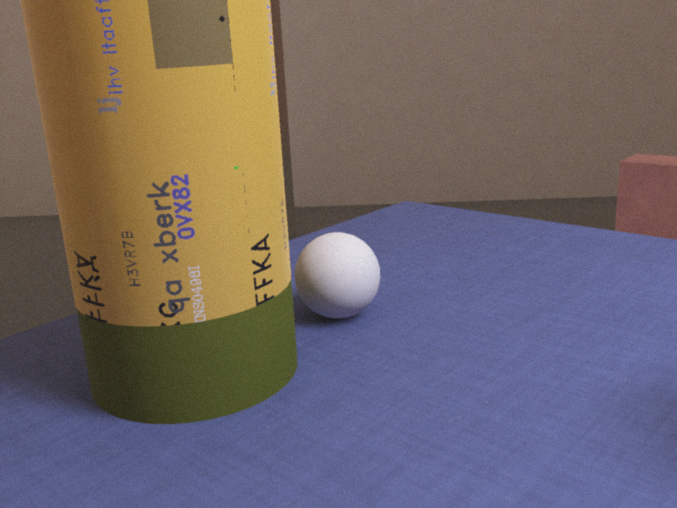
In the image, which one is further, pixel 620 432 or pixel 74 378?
pixel 74 378

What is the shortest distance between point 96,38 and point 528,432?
194 millimetres

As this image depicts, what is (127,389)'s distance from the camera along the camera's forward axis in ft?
0.839

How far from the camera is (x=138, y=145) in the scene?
0.225 meters

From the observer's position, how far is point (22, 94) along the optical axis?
3.560 m

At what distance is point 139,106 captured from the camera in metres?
0.221

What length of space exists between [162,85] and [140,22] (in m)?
0.020

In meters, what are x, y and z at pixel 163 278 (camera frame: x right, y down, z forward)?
(-0.061, 0.008, 0.239)

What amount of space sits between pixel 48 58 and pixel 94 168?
38 millimetres

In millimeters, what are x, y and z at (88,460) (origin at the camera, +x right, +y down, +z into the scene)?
(-87, 71, 237)

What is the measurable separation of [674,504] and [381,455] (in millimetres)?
89

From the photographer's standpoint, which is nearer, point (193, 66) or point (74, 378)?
point (193, 66)

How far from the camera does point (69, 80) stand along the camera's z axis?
0.223 m

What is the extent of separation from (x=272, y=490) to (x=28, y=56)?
3794mm

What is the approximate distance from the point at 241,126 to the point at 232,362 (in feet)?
0.286

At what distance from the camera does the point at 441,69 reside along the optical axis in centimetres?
337.3

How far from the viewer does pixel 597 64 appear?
331.5cm

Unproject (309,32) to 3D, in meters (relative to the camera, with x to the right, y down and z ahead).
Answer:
(-0.144, -1.089, 3.364)

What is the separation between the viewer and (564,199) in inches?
137.70

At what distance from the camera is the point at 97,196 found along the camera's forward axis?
0.233 meters
